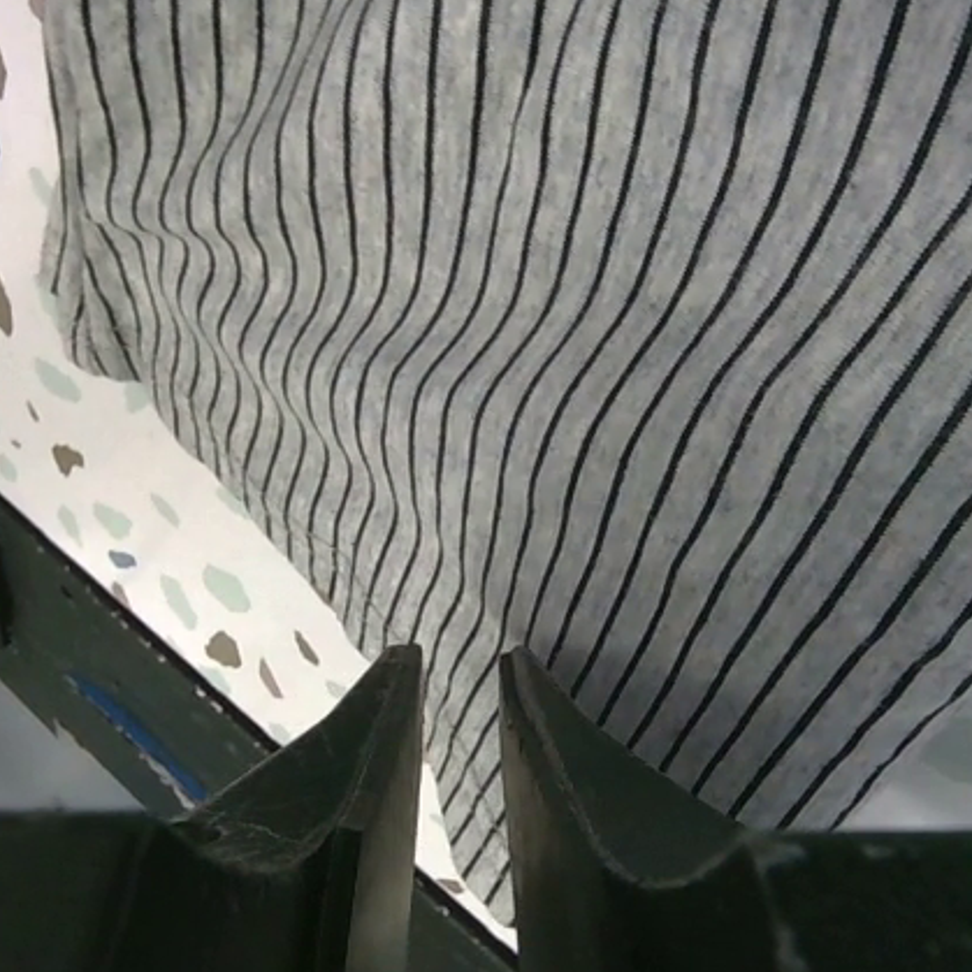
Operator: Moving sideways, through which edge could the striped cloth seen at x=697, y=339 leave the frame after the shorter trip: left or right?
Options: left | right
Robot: right
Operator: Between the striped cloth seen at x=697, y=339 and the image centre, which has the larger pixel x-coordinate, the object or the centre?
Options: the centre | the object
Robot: the object
